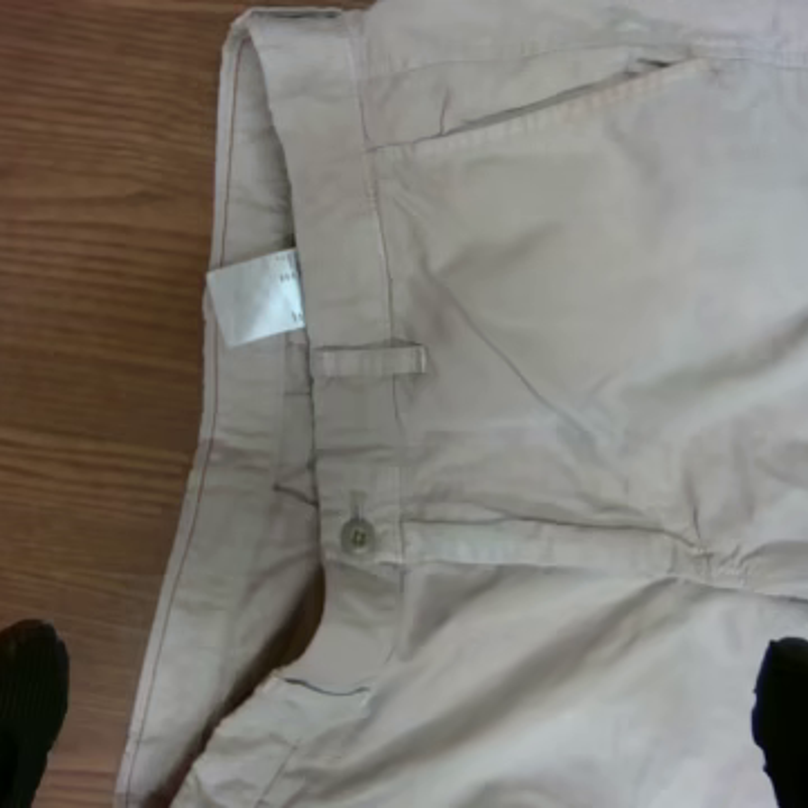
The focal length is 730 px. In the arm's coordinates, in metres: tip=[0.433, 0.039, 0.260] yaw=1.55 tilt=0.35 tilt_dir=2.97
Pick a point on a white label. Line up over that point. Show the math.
White label: at (256, 290)
Spot straight below the gripper: (382, 413)
Offset right in the image ≈ -0.060 m
Offset up in the image ≈ 0.060 m
Image right, in the arm's axes = (cos(yaw), sin(yaw)) = (cos(1.55), sin(1.55)) = (0.021, 1.000)
Image up, in the arm's axes = (-sin(yaw), cos(yaw)) = (-1.000, 0.021)
Move = offset right × image right + offset up × image up = -0.060 × (0.021, 1.000) + 0.060 × (-1.000, 0.021) = (-0.061, -0.059) m
New position = tip + move = (0.433, 0.039) + (-0.061, -0.059) = (0.372, -0.020) m
Distance to move = √((-0.061)² + (-0.059)²) = 0.085 m
Lined up before the move (within 0.02 m)? 0.085 ≥ 0.02, so no
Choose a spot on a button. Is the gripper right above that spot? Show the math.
Button: at (355, 535)
Spot straight below the gripper: (382, 413)
Offset right in the image ≈ -0.013 m
Offset up in the image ≈ -0.061 m
Image right, in the arm's axes = (cos(yaw), sin(yaw)) = (cos(1.55), sin(1.55)) = (0.021, 1.000)
Image up, in the arm's axes = (-sin(yaw), cos(yaw)) = (-1.000, 0.021)
Move = offset right × image right + offset up × image up = -0.013 × (0.021, 1.000) + (-0.061) × (-1.000, 0.021) = (0.061, -0.014) m
New position = tip + move = (0.433, 0.039) + (0.061, -0.014) = (0.494, 0.025) m
Distance to move = √(0.061² + (-0.014)²) = 0.063 m
Lined up (within 0.02 m)? 0.063 ≥ 0.02, so no
